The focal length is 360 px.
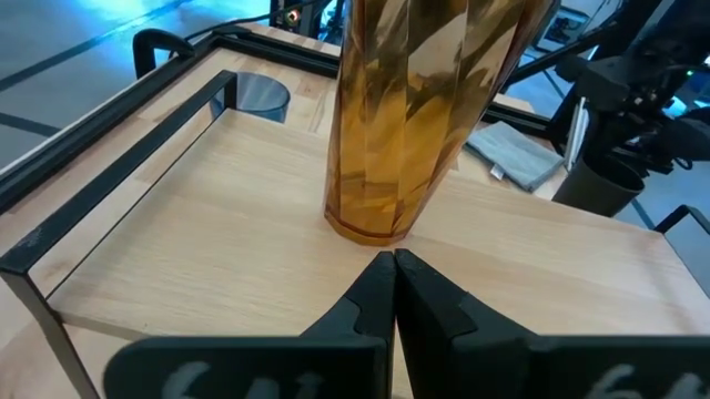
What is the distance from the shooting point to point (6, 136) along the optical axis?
148.8 cm

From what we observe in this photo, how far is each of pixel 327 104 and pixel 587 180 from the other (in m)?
0.43

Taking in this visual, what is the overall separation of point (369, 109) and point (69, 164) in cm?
41.5

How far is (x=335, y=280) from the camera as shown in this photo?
0.675 feet

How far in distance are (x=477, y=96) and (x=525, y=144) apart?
2.013 ft

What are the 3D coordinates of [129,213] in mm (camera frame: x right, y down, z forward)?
(-130, 6, 203)

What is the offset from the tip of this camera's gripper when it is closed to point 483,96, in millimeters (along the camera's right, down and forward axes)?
(44, -66, 47)

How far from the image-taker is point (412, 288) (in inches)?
3.20

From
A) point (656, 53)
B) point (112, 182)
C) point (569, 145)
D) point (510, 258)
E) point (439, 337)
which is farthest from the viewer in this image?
point (569, 145)

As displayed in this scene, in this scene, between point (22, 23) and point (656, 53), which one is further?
point (22, 23)

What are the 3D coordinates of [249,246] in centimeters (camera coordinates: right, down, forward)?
(-6.3, 2.5, 20.8)

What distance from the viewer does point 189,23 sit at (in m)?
2.73

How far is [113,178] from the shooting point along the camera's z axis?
0.574 feet

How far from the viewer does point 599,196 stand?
438 mm

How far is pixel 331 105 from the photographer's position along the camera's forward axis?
2.153ft

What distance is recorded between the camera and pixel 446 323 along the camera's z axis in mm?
63

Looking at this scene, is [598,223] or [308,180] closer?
[308,180]

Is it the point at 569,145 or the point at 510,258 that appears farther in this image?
the point at 569,145

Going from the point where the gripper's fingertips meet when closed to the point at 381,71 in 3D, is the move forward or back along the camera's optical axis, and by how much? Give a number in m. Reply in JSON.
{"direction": "forward", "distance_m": 0.037}

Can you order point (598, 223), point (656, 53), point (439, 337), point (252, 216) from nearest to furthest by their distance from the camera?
1. point (439, 337)
2. point (252, 216)
3. point (598, 223)
4. point (656, 53)

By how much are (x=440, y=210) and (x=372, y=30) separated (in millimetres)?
165

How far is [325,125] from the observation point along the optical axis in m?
0.60

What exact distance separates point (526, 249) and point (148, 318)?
9.63 inches

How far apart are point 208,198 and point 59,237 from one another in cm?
8.6

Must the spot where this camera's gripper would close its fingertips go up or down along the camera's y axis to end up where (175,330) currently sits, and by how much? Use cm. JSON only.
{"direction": "down", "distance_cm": 3.9}

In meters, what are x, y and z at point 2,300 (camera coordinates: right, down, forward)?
(-0.286, 0.078, 0.287)

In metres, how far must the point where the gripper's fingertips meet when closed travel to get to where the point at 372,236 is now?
0.12
